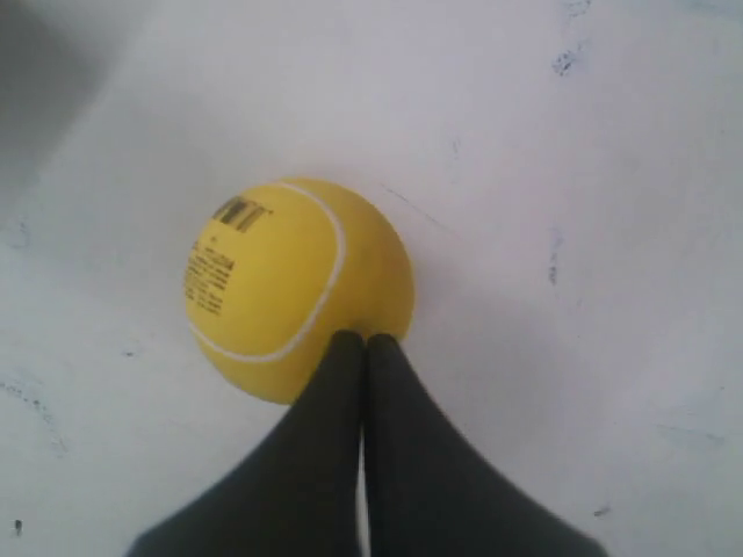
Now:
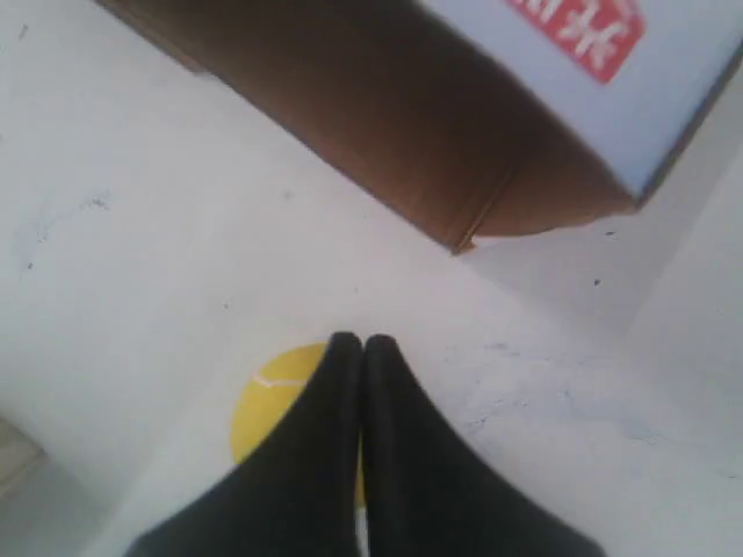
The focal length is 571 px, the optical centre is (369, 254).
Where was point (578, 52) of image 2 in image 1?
out of view
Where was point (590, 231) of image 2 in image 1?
out of view
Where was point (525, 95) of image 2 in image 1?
out of view
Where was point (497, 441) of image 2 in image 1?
[588, 21]
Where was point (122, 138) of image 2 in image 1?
out of view
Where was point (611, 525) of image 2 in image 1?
[705, 131]
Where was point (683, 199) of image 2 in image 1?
out of view
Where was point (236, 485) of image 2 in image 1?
on the gripper
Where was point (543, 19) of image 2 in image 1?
out of view
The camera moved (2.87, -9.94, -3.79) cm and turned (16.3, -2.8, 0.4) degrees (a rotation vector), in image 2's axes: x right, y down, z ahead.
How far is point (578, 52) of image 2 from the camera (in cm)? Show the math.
In image 1: out of view, so can't triangulate
Depth ≈ 11.2 cm
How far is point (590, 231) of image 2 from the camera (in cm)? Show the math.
In image 1: out of view, so can't triangulate
Depth ≈ 25.5 cm
